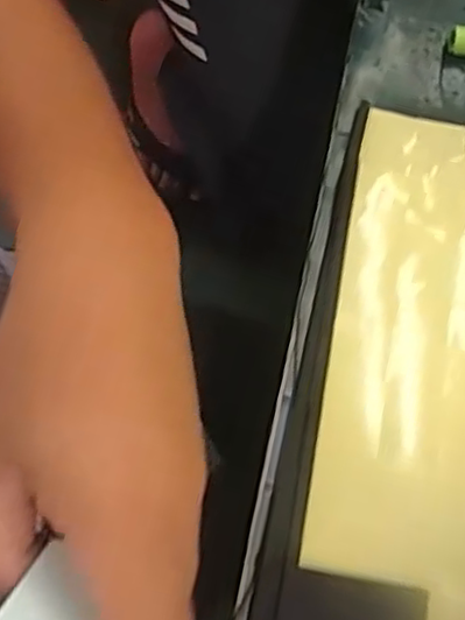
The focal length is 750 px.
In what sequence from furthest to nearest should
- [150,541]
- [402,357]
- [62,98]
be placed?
[402,357] → [62,98] → [150,541]

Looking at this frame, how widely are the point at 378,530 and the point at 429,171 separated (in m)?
0.161

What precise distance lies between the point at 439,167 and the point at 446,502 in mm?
151

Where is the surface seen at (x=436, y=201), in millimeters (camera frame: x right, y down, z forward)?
(96, -51, 342)

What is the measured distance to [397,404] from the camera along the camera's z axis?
1.071 ft

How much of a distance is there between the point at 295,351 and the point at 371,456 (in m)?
0.056

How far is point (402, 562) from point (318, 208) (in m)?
0.155

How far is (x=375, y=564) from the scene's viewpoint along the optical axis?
0.304 m

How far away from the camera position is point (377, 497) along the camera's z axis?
1.033 ft

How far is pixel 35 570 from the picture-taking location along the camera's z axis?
0.759ft

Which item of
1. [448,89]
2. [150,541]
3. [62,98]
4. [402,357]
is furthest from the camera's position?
[448,89]

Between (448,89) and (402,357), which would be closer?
(402,357)

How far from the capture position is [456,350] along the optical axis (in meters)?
0.329

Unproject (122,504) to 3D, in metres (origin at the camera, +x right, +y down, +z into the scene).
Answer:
(-0.029, 0.052, 0.216)

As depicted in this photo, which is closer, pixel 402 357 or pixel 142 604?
pixel 142 604

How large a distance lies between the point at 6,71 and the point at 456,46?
0.218 metres

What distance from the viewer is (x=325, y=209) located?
348 millimetres

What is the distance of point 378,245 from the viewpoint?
13.30 inches

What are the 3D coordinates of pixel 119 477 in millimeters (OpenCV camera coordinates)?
(-31, 45, 216)

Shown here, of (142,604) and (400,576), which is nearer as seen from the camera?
(142,604)

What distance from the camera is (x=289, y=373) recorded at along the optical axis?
1.100 ft

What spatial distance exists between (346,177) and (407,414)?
0.361ft

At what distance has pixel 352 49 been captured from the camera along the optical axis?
37.1 cm
